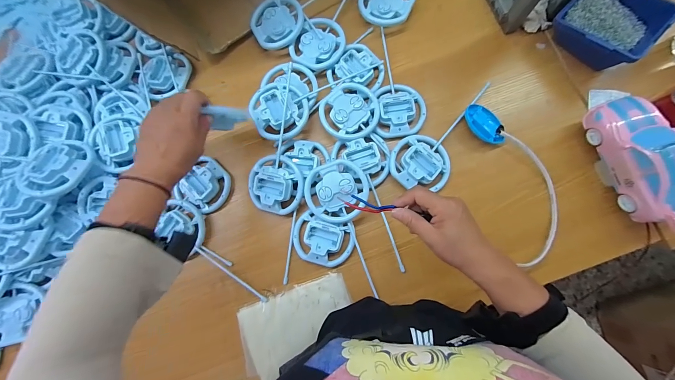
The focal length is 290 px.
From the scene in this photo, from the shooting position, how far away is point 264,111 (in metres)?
0.485

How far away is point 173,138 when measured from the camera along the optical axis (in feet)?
1.134

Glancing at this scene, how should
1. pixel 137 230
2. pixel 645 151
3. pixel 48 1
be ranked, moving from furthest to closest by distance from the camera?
1. pixel 48 1
2. pixel 645 151
3. pixel 137 230

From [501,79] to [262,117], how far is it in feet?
1.401

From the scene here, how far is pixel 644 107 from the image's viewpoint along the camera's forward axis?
1.351 ft

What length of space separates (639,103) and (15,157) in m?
0.966

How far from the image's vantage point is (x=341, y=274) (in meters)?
0.488

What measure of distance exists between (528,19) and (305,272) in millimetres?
585

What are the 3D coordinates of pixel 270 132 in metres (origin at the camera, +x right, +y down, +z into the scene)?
(-0.116, -0.099, 0.496)

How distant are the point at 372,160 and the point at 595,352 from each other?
352 mm

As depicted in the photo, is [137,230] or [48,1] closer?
[137,230]

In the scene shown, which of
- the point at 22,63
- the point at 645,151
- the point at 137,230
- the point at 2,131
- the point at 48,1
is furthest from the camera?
the point at 48,1

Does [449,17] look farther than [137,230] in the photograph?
Yes

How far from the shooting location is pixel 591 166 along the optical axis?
461mm

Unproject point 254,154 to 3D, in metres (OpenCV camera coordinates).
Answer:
(-0.156, -0.067, 0.540)

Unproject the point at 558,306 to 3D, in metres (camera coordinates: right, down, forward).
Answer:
(0.233, 0.123, 0.301)

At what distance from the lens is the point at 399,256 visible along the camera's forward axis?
1.561ft

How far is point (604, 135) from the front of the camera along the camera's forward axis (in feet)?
1.389

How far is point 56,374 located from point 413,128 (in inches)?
20.59

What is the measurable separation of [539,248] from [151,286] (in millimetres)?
527

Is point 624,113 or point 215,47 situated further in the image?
point 215,47

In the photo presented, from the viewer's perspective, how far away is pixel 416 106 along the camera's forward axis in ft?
1.666

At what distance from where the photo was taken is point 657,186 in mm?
383
